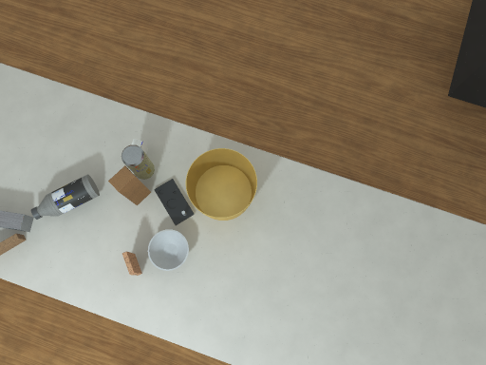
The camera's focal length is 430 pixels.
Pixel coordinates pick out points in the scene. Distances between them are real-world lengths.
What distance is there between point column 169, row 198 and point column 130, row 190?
135 millimeters.
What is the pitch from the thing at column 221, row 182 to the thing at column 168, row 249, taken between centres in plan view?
199 millimeters.
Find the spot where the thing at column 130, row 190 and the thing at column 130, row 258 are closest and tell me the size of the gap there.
121 millimeters.
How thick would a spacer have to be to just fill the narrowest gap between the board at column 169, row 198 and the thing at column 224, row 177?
18 millimeters.
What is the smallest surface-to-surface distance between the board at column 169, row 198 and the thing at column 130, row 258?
122 millimeters.
